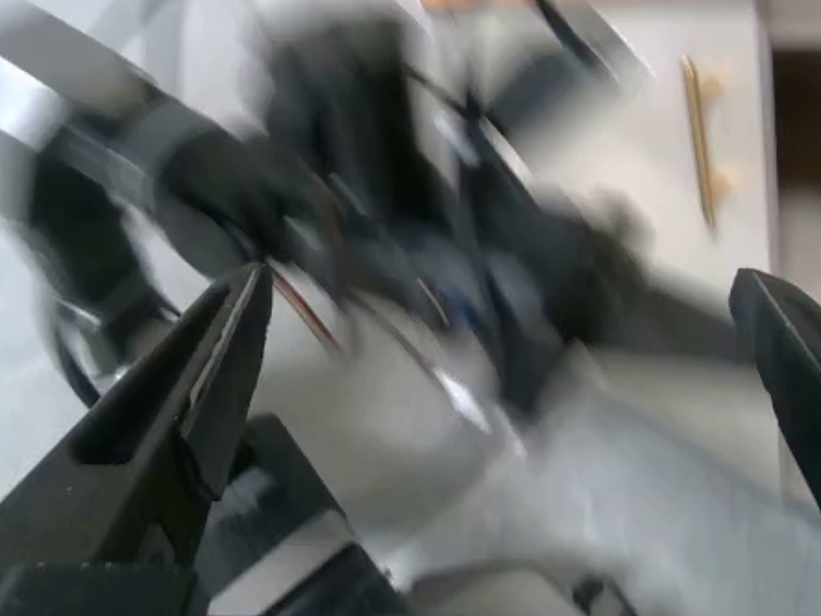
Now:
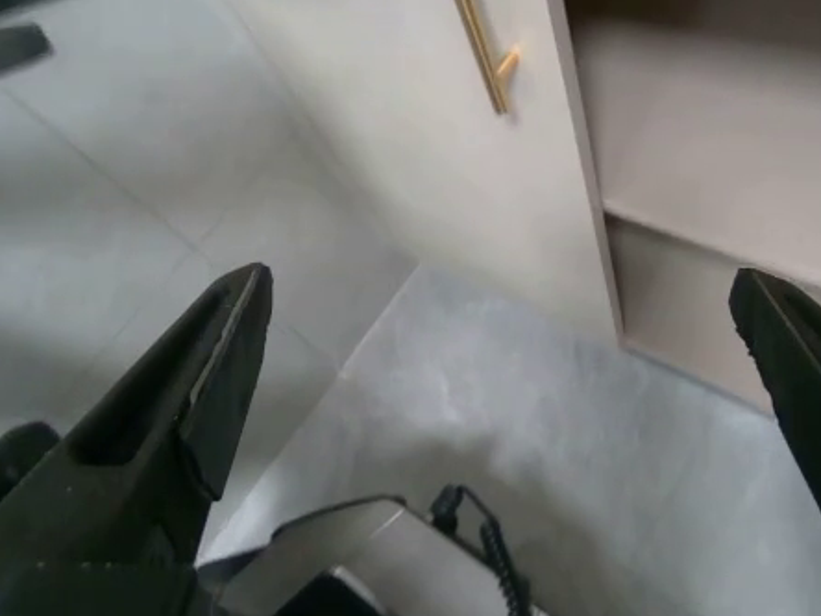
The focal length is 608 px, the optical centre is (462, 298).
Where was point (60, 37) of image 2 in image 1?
hidden
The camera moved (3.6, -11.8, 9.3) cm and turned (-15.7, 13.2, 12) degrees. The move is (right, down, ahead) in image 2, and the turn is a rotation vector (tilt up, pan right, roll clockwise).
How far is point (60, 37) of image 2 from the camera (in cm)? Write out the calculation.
Match in image 1: hidden, so can't triangulate
Depth by eye ≈ 59.2 cm
